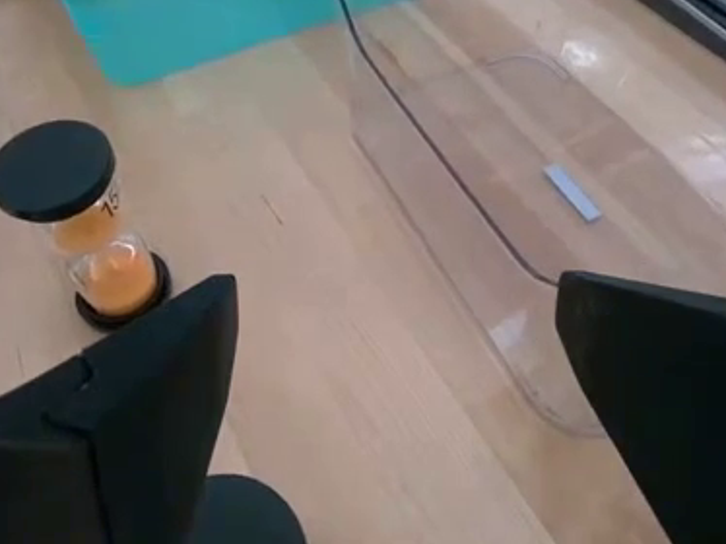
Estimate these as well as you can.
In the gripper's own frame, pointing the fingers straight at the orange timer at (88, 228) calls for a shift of 4.5 inches to the left and 1.8 inches down.
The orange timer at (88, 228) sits 9.9 inches from the camera.
